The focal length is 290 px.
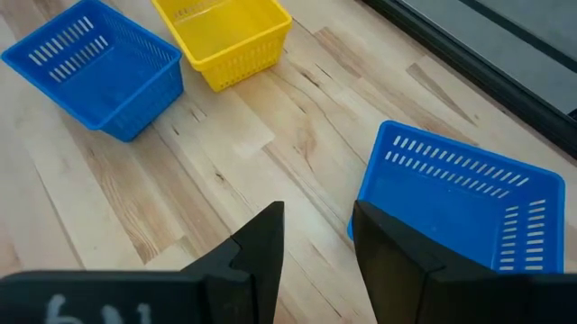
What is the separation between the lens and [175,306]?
3.8cm

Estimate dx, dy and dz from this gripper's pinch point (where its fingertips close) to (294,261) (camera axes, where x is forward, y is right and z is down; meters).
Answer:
(0.156, -0.007, 0.069)

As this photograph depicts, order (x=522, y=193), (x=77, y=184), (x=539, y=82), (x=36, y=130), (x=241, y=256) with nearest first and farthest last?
(x=241, y=256), (x=522, y=193), (x=77, y=184), (x=36, y=130), (x=539, y=82)

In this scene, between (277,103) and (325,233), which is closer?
(325,233)

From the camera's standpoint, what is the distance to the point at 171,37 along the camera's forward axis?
0.394 m

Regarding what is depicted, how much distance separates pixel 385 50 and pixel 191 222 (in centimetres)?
30.7

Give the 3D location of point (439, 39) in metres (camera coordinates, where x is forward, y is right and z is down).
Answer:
(0.361, 0.184, -0.153)

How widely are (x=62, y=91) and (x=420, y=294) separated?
0.434 metres

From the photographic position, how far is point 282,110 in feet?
1.105

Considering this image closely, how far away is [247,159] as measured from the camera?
310 millimetres

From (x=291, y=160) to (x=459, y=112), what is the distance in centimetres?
19.8

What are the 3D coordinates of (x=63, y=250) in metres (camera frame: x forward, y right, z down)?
(0.274, -0.212, 0.082)

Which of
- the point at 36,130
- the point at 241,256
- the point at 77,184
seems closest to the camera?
the point at 241,256

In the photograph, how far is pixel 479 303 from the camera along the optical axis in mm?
45

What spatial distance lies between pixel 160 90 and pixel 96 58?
0.448ft

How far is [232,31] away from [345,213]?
0.274 metres

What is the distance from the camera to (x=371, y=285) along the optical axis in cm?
8.8

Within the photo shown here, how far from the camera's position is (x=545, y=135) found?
0.314 metres

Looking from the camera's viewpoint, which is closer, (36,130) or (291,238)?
(291,238)

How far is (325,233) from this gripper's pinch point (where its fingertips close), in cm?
17.4

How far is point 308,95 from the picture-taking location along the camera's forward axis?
345mm

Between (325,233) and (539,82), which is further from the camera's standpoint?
(539,82)

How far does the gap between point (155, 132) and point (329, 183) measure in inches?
7.85

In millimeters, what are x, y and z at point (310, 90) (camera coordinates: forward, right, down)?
(348, 24, -86)

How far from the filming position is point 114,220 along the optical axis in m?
0.286

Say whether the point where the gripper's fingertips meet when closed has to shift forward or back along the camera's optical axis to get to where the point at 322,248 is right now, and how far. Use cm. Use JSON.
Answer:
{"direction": "forward", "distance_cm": 16.0}

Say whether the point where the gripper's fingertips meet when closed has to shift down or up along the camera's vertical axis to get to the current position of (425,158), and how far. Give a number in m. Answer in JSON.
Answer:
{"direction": "up", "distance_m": 0.023}
